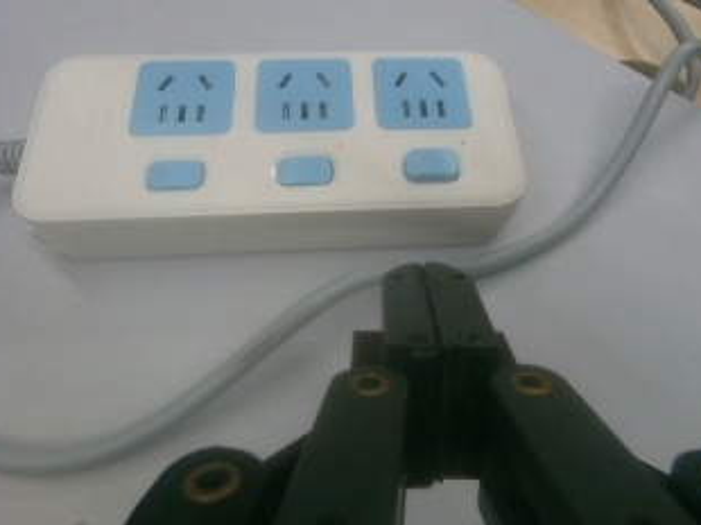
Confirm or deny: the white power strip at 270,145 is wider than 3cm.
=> yes
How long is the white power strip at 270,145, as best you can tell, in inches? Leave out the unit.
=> 6.5
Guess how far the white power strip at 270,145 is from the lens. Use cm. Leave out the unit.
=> 16.6
